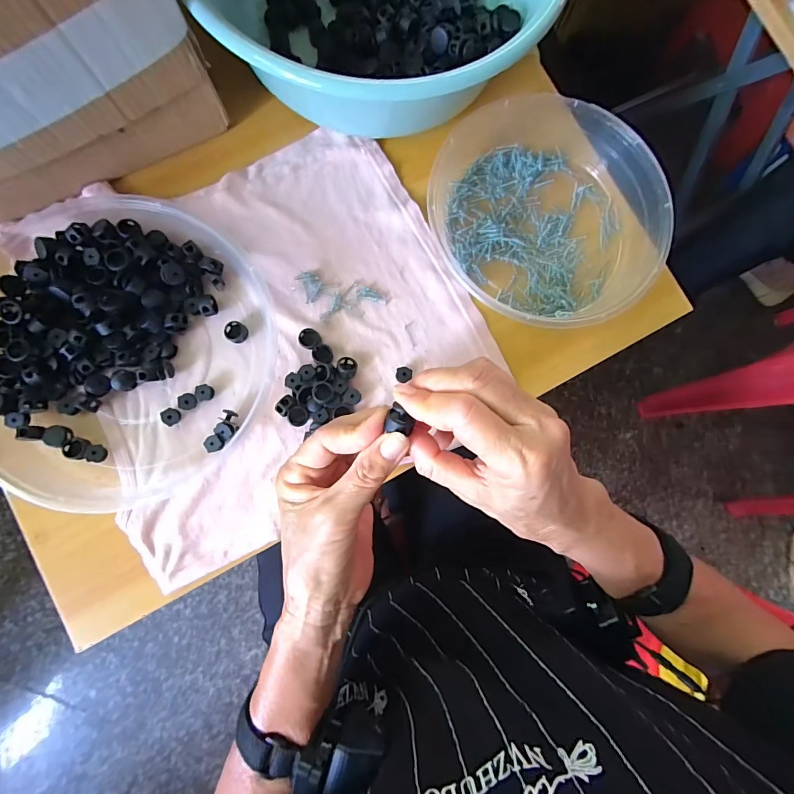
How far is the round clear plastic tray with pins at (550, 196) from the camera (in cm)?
34.7
